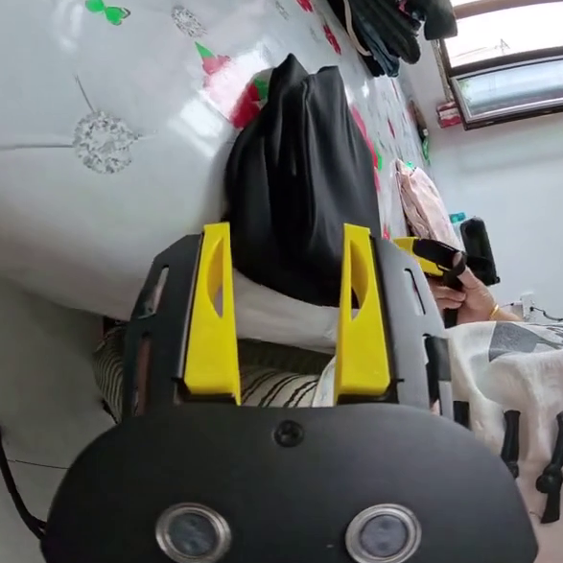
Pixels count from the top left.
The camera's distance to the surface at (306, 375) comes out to 0.320 meters.
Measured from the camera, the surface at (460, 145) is 1.585 meters away.
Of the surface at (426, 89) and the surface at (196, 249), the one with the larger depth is the surface at (426, 89).
